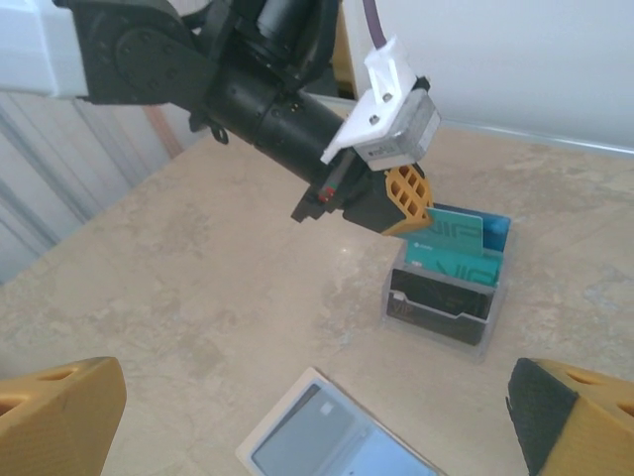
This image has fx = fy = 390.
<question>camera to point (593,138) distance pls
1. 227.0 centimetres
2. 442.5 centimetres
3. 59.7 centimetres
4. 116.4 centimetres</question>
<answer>3. 59.7 centimetres</answer>
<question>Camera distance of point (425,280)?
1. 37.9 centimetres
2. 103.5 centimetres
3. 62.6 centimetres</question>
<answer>1. 37.9 centimetres</answer>
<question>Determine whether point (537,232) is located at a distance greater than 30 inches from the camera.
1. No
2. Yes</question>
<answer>1. No</answer>
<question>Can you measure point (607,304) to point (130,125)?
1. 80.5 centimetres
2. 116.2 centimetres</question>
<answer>1. 80.5 centimetres</answer>
